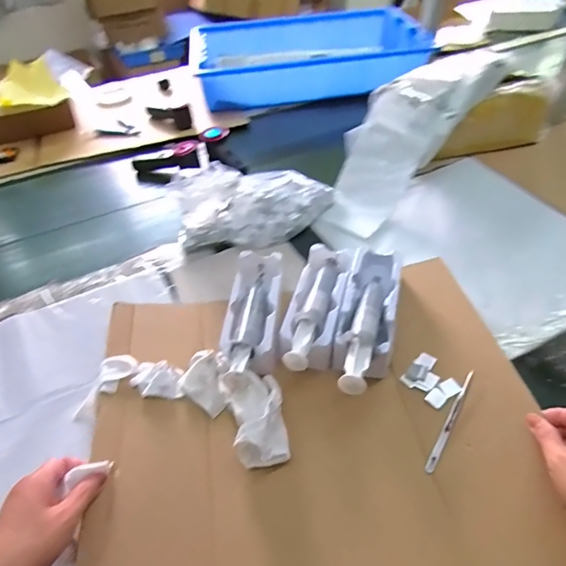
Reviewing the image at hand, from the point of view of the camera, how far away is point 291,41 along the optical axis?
138.7cm

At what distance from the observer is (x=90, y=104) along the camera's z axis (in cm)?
120.7

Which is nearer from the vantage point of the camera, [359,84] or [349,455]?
[349,455]

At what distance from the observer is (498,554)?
0.40 m

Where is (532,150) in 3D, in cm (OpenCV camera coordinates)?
(54.1, -28.8, 91.7)

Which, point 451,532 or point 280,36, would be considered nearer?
point 451,532

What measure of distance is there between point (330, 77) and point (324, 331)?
0.85 metres

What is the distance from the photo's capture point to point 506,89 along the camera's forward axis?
0.86 meters

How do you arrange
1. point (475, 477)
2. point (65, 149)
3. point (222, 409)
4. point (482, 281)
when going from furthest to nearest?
point (65, 149)
point (482, 281)
point (222, 409)
point (475, 477)

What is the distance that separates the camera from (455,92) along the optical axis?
801mm

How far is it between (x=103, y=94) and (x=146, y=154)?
0.41m

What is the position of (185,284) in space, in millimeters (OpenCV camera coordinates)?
(-159, 2, 689)

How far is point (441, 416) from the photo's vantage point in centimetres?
50.2

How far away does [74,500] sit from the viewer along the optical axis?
0.40 m

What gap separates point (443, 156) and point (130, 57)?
2.29 metres

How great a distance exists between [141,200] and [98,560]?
2.234 ft

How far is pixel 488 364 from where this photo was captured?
0.52 metres

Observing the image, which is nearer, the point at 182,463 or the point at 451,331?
the point at 182,463

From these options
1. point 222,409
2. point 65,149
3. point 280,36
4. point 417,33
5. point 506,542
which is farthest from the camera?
point 280,36

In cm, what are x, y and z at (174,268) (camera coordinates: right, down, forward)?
(-18.4, -2.4, 71.4)

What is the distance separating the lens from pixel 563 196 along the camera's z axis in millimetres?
805

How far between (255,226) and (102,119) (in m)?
0.74

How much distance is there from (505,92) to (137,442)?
90.6 cm
